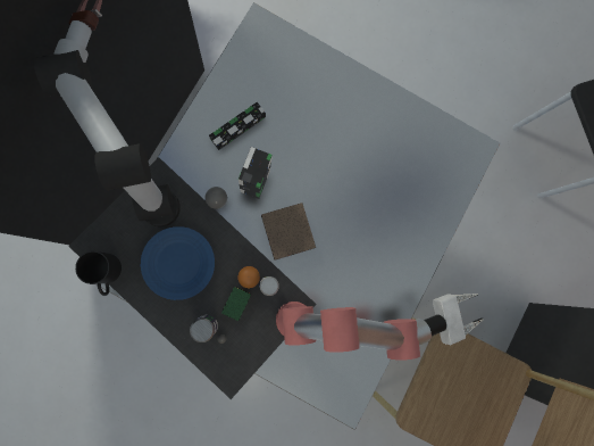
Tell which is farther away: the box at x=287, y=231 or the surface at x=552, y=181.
The surface at x=552, y=181
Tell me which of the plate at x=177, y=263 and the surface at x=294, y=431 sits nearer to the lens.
The plate at x=177, y=263
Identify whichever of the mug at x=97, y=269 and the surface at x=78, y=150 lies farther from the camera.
The surface at x=78, y=150
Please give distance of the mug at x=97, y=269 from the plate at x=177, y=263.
24 cm
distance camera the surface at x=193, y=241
132 cm
